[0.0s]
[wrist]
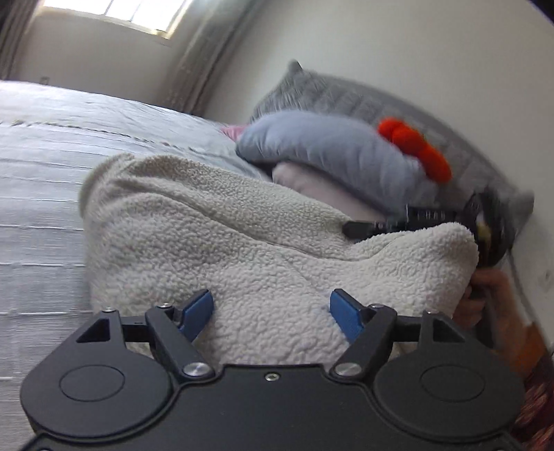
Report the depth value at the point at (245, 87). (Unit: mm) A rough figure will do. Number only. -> 1933
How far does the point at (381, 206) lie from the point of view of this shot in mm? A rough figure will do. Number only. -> 664
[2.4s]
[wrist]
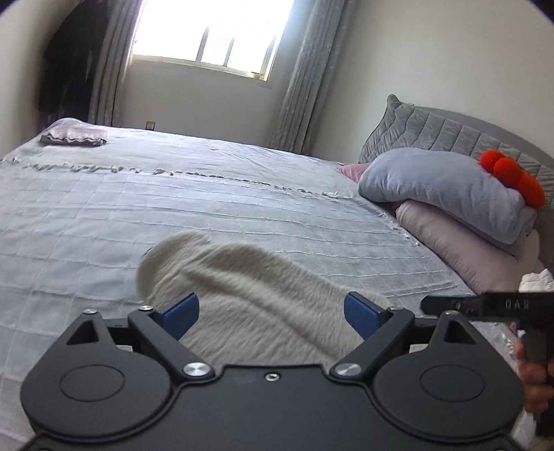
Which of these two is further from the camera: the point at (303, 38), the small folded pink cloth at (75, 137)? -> point at (303, 38)
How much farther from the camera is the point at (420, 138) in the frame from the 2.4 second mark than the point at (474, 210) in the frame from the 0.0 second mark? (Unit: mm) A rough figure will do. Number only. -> 1134
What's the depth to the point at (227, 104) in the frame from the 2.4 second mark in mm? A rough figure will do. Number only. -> 2111
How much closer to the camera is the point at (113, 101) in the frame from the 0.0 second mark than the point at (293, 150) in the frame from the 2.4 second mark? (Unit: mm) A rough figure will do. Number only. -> 1507
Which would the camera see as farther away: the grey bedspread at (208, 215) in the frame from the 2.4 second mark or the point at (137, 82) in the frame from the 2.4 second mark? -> point at (137, 82) in the frame from the 2.4 second mark
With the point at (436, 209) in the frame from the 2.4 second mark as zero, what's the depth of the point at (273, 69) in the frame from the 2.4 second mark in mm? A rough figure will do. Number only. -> 1304
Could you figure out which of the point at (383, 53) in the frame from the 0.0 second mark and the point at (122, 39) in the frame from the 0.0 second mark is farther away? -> point at (122, 39) in the frame from the 0.0 second mark
